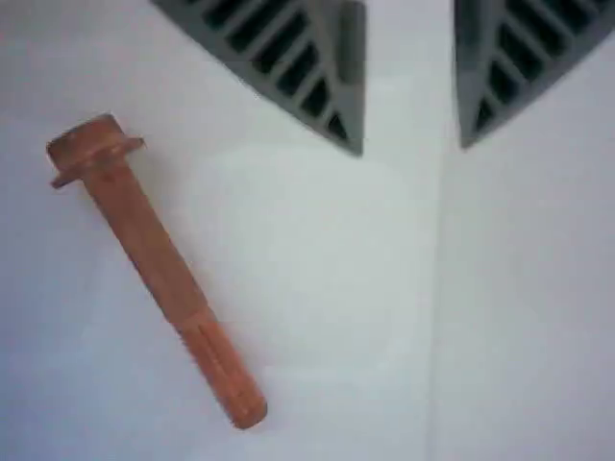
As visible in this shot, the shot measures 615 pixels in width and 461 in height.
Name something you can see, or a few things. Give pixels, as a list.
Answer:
- bolt [153, 264]

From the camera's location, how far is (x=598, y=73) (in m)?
0.223
